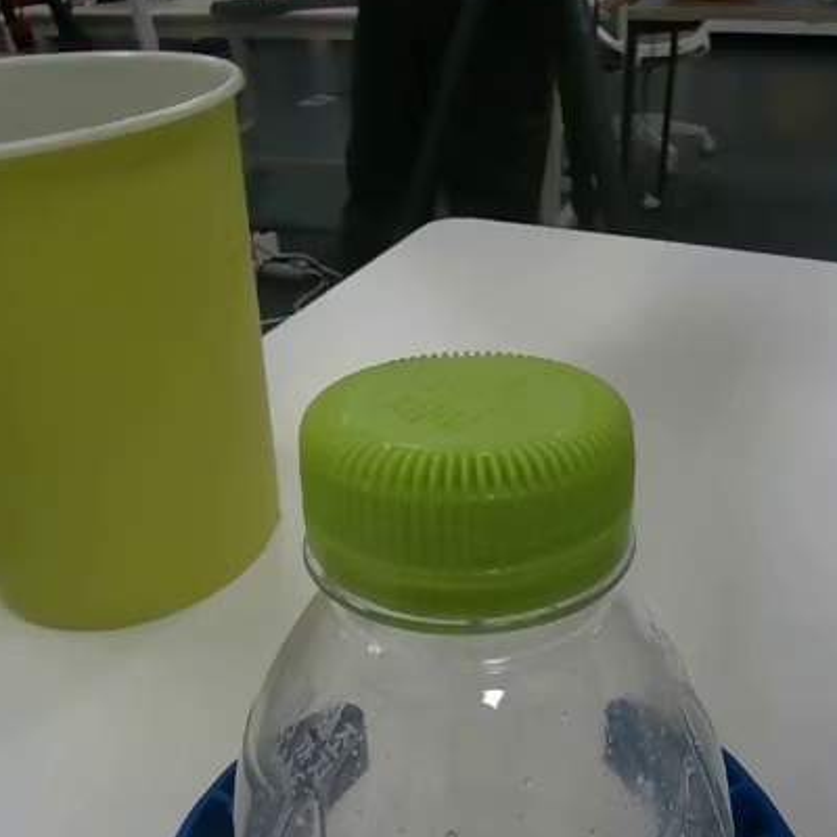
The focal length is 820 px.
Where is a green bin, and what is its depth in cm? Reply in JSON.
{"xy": [118, 373], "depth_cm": 33.0}
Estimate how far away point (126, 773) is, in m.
0.338
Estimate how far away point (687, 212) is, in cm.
319.4
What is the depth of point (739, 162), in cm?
369.3
